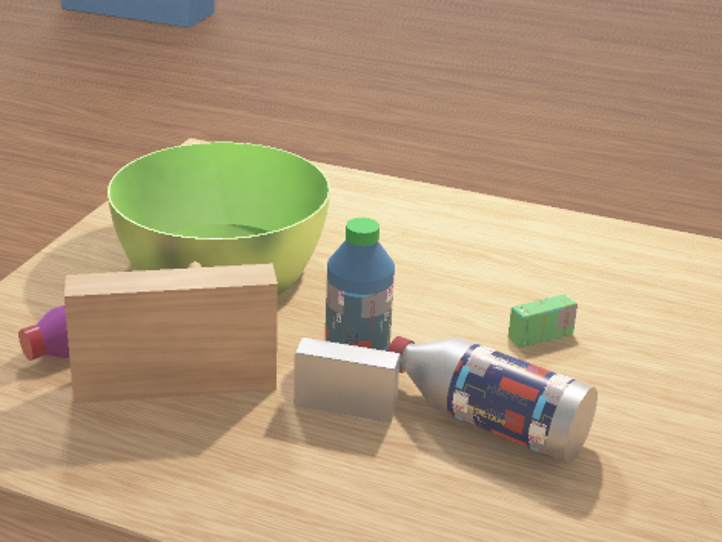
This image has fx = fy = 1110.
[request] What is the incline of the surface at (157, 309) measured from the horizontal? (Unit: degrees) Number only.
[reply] 90
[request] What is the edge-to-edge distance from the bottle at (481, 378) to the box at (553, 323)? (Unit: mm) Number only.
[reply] 85
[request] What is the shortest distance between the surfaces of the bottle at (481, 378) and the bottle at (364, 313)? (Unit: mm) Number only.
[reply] 24
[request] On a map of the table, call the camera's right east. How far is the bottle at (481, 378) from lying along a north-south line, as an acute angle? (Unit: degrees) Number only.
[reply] 59
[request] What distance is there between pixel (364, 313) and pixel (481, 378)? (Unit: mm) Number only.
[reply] 130
